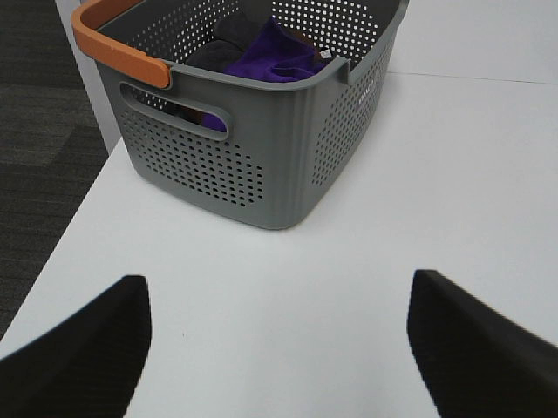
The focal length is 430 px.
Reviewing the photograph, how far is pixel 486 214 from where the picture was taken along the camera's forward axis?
19.33 inches

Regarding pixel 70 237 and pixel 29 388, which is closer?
pixel 29 388

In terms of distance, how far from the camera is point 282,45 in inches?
21.88

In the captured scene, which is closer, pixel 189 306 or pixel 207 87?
pixel 207 87

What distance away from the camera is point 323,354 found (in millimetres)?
375

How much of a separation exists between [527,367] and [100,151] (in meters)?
1.667

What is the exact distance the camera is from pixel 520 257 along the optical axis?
1.482 feet

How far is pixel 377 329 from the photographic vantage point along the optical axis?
0.392 meters

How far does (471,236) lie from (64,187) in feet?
4.448

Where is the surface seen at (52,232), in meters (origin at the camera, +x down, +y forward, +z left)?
(0.131, 1.333, 0.691)

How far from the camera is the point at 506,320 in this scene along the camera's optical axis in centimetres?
8.9

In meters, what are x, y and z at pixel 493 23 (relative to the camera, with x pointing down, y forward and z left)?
(-0.314, 0.817, -0.407)

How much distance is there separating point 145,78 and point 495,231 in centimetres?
39.2

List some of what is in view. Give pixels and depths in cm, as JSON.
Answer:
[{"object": "grey perforated basket", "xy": [261, 165], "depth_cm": 39.0}, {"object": "orange handle", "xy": [122, 57], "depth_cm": 35.6}, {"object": "deep purple towel", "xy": [272, 55], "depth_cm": 56.0}, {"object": "dark grey cloth", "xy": [228, 38], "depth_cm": 59.2}]

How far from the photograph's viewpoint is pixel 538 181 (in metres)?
0.530

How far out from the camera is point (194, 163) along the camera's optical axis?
425 mm

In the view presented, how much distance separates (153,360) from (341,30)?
0.517 m

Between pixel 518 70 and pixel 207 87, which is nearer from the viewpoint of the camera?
pixel 207 87
